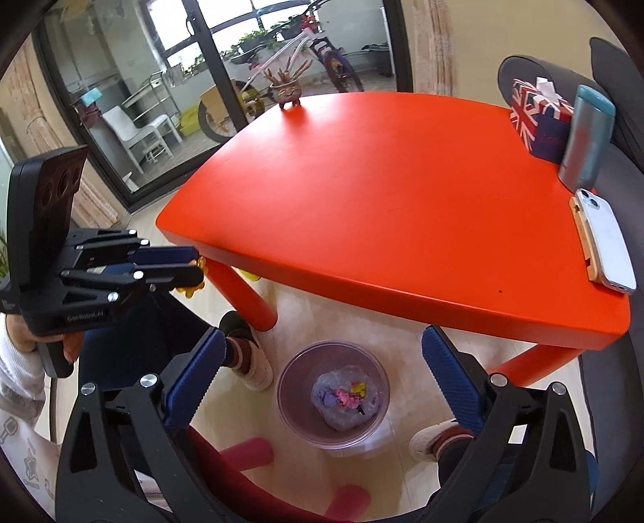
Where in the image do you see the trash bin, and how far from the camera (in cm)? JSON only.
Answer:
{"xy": [291, 372], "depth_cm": 45.8}

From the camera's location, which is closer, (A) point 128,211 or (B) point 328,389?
(B) point 328,389

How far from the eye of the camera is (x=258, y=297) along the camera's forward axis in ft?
2.179

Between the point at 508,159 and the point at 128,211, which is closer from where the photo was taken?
the point at 508,159

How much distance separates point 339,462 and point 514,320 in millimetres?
554

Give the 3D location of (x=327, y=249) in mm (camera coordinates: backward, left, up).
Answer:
(-244, -5, 12)

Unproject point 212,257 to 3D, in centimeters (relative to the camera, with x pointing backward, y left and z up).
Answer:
(-33.1, 15.7, 0.6)

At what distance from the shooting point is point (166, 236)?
375 millimetres

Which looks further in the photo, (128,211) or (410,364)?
(128,211)

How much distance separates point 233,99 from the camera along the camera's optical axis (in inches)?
45.75

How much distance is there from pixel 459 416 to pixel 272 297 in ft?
2.519

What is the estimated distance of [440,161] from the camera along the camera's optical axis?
289 mm

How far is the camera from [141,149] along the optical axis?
81.19 inches

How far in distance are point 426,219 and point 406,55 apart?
4.996 feet

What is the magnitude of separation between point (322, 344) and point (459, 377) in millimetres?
409

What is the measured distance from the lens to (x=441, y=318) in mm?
200

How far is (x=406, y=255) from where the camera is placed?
218 mm

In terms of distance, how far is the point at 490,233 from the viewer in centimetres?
20.7
